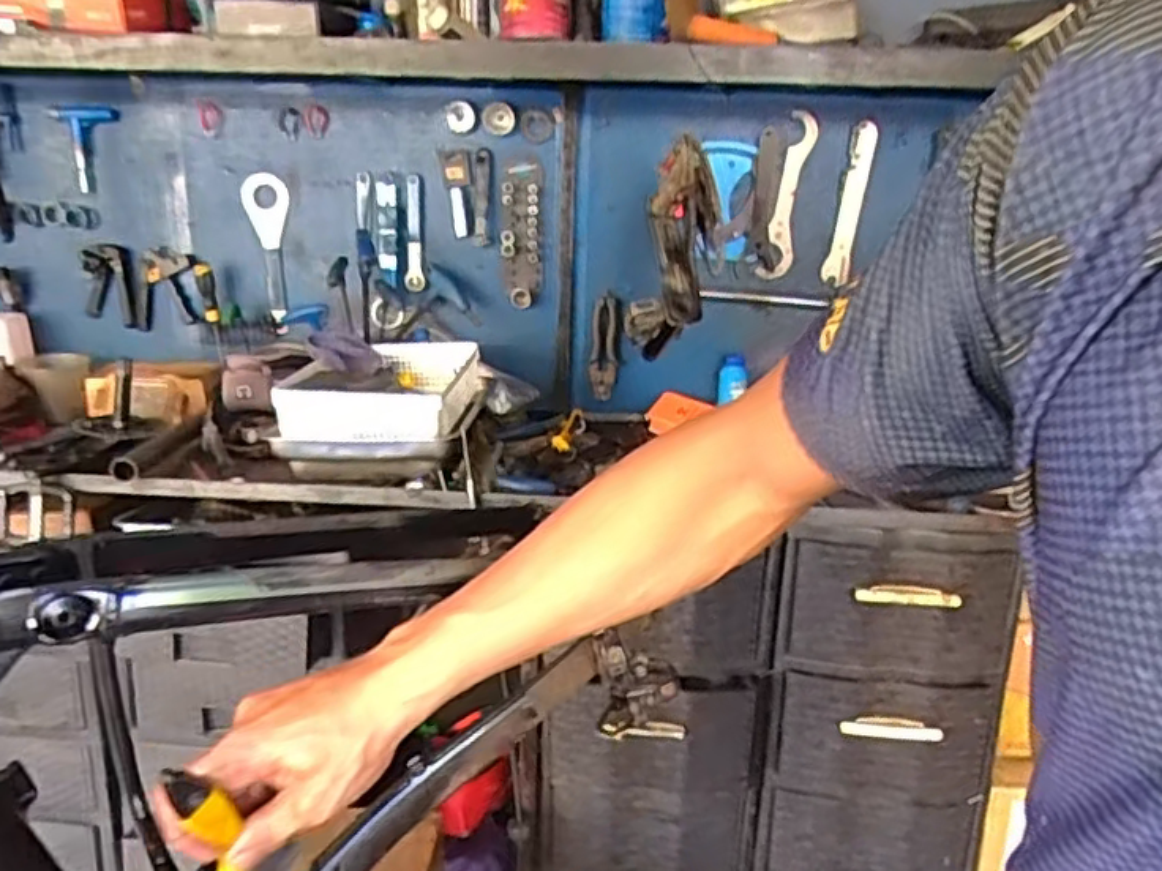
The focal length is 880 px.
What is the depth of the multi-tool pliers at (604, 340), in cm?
154.2
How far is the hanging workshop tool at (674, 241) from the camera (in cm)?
126.4
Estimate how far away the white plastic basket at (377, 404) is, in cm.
137.5
